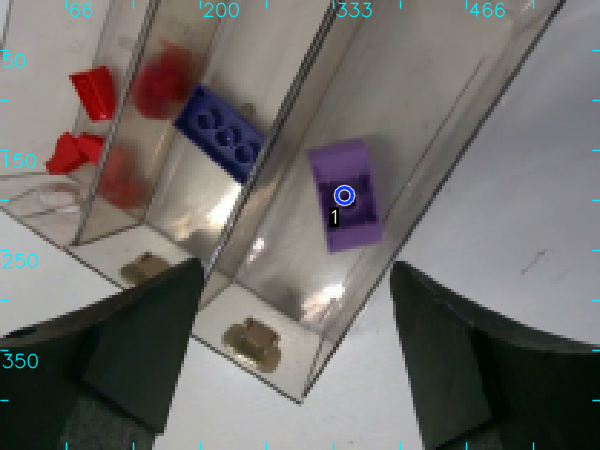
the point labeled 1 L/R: right
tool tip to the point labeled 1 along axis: 6 centimeters
